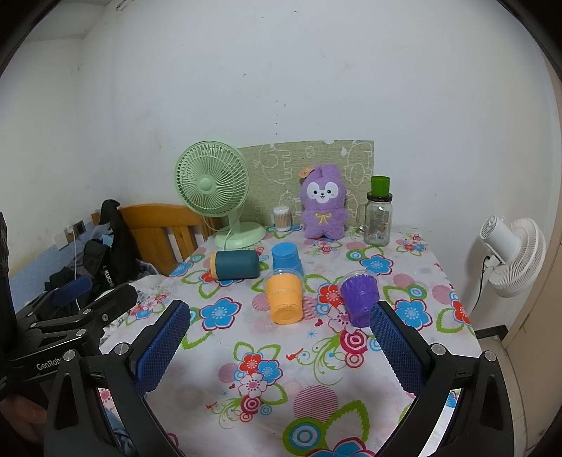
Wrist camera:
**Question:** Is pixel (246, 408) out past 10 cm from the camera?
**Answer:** Yep

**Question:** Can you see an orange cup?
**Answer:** Yep

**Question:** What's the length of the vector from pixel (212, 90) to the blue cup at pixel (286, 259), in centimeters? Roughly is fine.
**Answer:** ~63 cm

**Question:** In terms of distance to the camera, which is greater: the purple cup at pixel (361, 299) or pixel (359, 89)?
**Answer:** Pixel (359, 89)

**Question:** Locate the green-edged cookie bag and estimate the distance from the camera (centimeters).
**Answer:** I don't see a green-edged cookie bag.

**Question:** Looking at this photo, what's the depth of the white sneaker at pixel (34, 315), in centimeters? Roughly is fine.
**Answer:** No white sneaker in view, so I can't say.

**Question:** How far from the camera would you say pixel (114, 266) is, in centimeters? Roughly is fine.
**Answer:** ~79 cm

